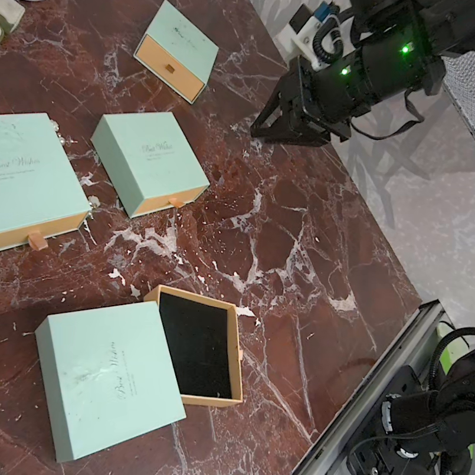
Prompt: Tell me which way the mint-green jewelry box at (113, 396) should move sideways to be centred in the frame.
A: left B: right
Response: B: right

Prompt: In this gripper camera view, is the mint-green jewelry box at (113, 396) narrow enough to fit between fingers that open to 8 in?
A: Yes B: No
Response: A: Yes

